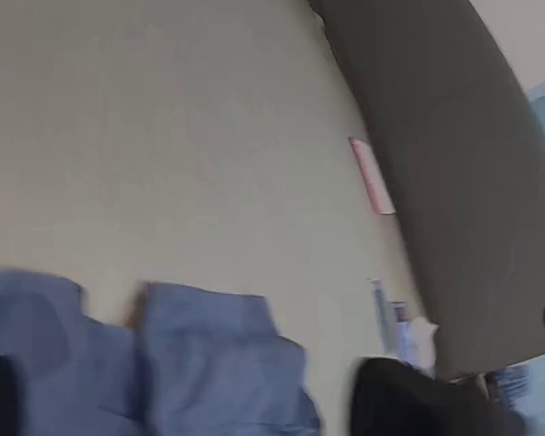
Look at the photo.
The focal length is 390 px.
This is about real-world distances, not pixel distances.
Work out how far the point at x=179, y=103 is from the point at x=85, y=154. Around 15.8 cm.
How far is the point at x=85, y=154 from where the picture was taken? 27.2 cm from the camera.
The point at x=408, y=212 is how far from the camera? About 110.7 cm.
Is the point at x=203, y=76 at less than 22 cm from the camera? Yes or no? No
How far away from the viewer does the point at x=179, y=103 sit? It's 40.3 cm away.
